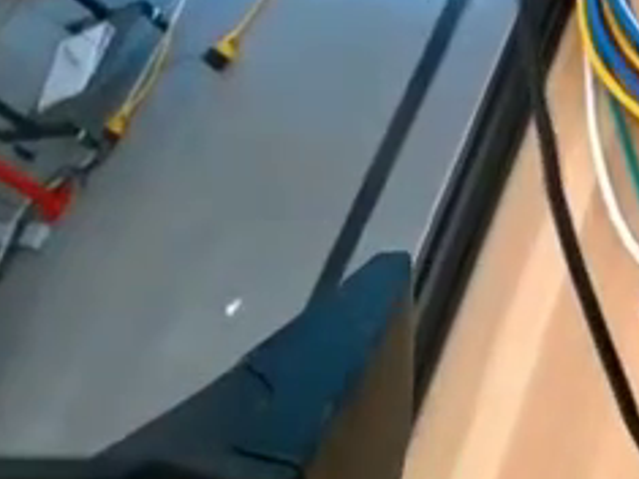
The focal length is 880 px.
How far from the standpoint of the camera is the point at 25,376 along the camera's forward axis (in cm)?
252.1

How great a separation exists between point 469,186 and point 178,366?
5.544 feet

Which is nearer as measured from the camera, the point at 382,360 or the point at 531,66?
the point at 382,360

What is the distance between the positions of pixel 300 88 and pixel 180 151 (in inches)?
18.41

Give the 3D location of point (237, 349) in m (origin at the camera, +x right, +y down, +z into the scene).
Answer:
(-0.164, 0.228, 1.927)

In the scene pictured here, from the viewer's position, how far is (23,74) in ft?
11.540

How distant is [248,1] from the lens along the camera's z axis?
9.362 feet

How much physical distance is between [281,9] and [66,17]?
1.288 m

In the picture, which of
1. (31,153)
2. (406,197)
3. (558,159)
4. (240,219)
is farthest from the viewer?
(31,153)

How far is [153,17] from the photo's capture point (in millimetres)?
3195

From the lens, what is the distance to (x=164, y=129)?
2769mm

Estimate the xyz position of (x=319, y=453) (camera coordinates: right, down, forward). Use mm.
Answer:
(0, 15, 63)

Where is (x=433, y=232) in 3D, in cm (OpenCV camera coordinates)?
(5.6, -0.4, 42.6)

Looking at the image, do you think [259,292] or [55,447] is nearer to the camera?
[259,292]

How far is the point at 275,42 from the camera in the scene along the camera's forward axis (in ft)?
8.469

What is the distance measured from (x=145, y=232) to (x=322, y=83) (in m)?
0.646

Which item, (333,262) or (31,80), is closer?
(333,262)

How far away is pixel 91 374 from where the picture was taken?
229.2 centimetres

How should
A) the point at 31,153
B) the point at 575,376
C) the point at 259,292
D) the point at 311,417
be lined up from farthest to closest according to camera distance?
the point at 31,153
the point at 259,292
the point at 575,376
the point at 311,417

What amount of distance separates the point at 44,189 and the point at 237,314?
1.265 meters

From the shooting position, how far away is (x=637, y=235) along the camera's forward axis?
1.188 feet

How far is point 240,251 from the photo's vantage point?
211.7 cm

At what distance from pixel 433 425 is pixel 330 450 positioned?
33.6cm
